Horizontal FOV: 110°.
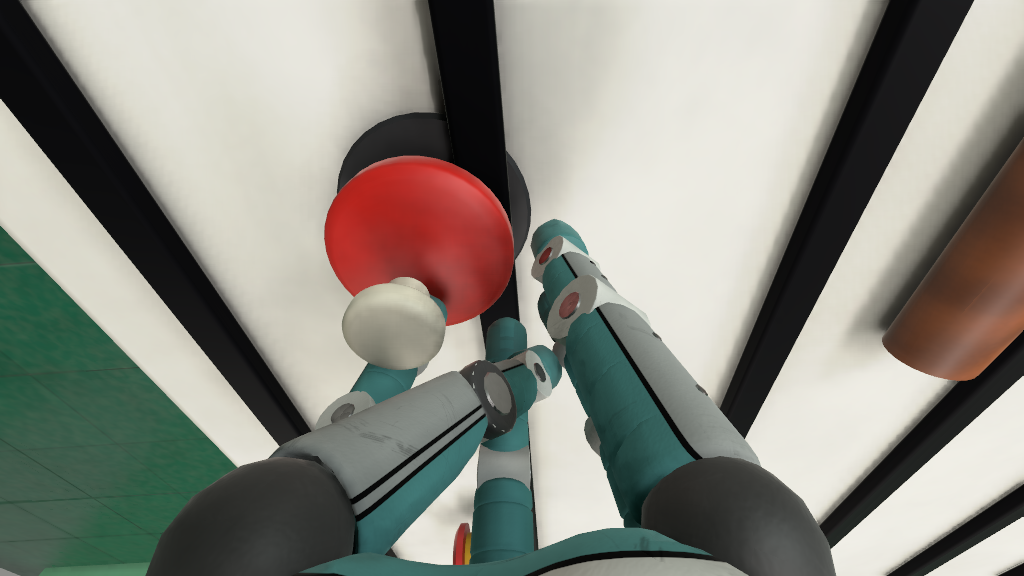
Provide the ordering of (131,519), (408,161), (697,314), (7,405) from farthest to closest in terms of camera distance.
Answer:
1. (131,519)
2. (7,405)
3. (697,314)
4. (408,161)

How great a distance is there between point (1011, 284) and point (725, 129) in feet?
0.534

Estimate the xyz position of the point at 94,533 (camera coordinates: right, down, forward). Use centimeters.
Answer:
(-270.7, 159.2, 233.7)

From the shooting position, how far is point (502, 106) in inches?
6.14

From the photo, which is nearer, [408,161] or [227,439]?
[408,161]

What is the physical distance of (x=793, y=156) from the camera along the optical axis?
177 mm

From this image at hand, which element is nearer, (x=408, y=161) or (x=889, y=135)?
(x=408, y=161)

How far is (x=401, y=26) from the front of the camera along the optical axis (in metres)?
0.144

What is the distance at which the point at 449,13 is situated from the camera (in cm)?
13.1

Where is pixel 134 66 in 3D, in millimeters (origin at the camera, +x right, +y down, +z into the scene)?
(-158, -92, 150)

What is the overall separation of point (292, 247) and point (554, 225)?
156 millimetres

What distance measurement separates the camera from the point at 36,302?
1.270 metres

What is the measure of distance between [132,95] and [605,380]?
0.227 metres

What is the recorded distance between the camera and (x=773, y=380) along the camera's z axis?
0.253 metres

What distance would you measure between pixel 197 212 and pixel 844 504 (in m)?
0.620

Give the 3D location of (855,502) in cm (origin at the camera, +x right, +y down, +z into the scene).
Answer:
(35.6, 22.2, 37.3)

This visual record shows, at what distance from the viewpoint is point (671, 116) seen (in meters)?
0.166

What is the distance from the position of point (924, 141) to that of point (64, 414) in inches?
107.69

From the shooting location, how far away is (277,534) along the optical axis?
1.40 inches

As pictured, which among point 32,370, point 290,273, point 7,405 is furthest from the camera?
point 7,405

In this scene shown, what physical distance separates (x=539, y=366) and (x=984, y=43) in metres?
0.232

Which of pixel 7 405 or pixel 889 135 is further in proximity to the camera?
pixel 7 405

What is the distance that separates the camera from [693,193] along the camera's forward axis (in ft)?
0.615
